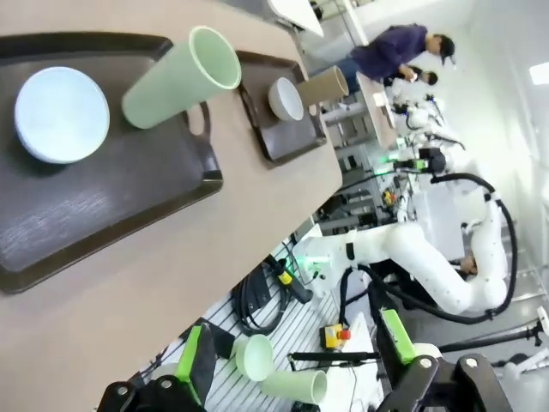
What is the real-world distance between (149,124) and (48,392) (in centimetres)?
38.9

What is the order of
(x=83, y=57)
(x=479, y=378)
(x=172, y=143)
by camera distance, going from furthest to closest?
(x=172, y=143) > (x=83, y=57) > (x=479, y=378)

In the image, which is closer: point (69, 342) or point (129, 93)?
point (69, 342)

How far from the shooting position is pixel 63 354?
10.96 inches

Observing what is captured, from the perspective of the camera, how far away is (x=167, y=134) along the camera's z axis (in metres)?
0.493

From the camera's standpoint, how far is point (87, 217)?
1.101 feet

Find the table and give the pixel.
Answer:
[215, 258]

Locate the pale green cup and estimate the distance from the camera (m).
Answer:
[176,79], 0.346 m

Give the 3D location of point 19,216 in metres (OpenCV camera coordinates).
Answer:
(-0.265, 0.004, 0.253)

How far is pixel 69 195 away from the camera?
319 mm

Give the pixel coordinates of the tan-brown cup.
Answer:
(323, 86)

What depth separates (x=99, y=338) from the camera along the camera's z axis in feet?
1.081

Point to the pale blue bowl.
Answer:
(63,114)

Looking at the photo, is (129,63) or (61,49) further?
(129,63)

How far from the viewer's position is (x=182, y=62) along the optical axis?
32.5 centimetres

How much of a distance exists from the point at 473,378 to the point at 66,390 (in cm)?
38.8

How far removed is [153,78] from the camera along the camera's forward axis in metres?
0.362

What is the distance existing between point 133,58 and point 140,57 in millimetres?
17

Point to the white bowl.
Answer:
[285,96]

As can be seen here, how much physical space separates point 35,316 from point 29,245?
7.8cm

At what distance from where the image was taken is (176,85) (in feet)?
1.159

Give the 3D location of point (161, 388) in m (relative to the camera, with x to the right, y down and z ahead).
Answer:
(-0.034, 0.055, 0.082)
